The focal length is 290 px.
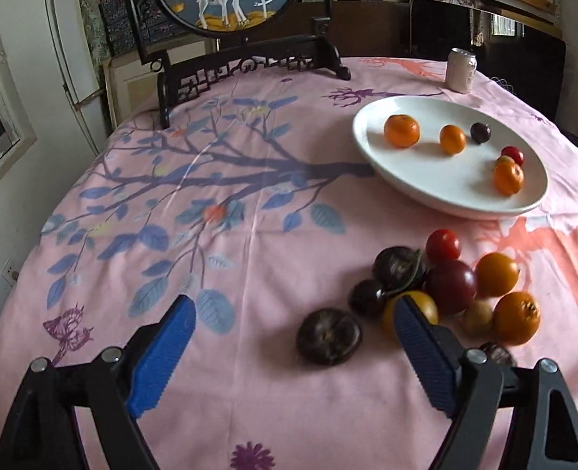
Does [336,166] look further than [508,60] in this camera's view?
No

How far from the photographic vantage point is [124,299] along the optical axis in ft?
0.709

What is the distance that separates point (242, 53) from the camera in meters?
0.472

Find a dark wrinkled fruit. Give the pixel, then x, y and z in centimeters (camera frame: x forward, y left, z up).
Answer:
[329, 335], at (16.7, -2.5, -6.2)

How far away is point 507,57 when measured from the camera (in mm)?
1325

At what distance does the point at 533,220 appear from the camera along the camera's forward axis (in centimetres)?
22.5

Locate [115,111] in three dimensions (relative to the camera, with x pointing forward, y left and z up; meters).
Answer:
(1.191, 0.919, 0.636)

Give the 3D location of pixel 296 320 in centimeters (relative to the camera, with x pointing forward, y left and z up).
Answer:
(19.6, -0.5, -6.1)

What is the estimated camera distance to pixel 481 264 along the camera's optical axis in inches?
7.14

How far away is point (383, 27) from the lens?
3.070ft

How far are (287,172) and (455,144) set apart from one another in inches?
8.07

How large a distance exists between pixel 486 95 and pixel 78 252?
0.765m

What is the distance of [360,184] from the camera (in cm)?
28.5

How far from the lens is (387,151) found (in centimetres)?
31.1

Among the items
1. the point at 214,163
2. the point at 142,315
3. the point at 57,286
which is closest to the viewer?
the point at 142,315

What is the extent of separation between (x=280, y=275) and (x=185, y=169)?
209 millimetres

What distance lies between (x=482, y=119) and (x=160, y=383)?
1.536ft

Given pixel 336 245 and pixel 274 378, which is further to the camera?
pixel 336 245
